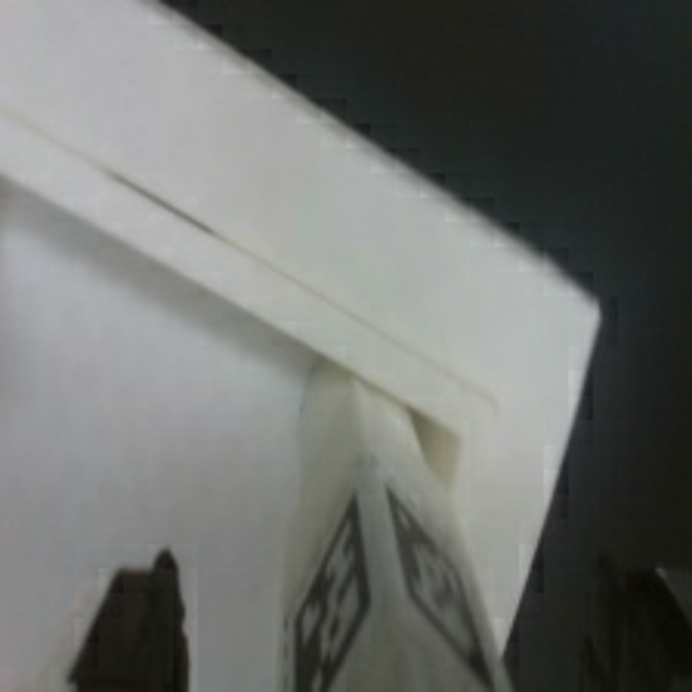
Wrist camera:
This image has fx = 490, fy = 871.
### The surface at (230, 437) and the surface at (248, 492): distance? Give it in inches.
0.5 inches.

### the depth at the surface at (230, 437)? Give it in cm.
14.2 centimetres.

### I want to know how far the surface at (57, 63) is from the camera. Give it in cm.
9.7 centimetres.

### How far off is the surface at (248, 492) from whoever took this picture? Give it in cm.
14.6 centimetres.

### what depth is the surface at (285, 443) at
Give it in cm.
14.4 centimetres.

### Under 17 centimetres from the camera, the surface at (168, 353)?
Yes.

